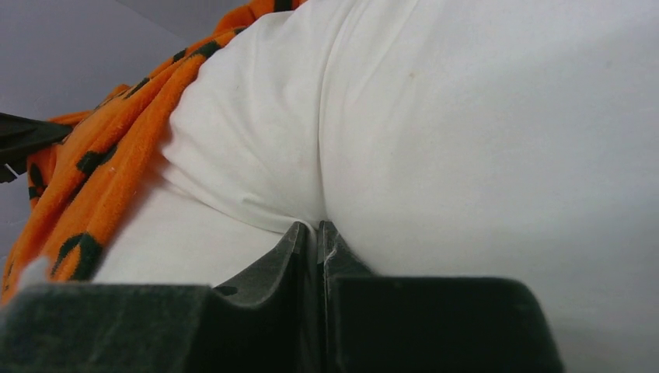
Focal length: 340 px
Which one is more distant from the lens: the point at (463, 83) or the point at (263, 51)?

Out of the point at (463, 83) and the point at (263, 51), the one further from the camera is the point at (263, 51).

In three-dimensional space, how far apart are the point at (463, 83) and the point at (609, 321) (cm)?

The Euclidean distance from the point at (463, 83) to the point at (609, 321) measures 8.8 cm.

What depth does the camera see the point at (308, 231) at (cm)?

The camera depth at the point at (308, 231) is 14.1 cm.

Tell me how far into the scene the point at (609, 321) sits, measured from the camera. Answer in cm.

The point at (609, 321) is at a depth of 8.8 cm.

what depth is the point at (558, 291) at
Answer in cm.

From the viewpoint of this photo, the point at (558, 291) is 9.4 cm away.

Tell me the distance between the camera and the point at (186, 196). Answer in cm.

The estimated depth of the point at (186, 196) from the camera is 17.1 cm.

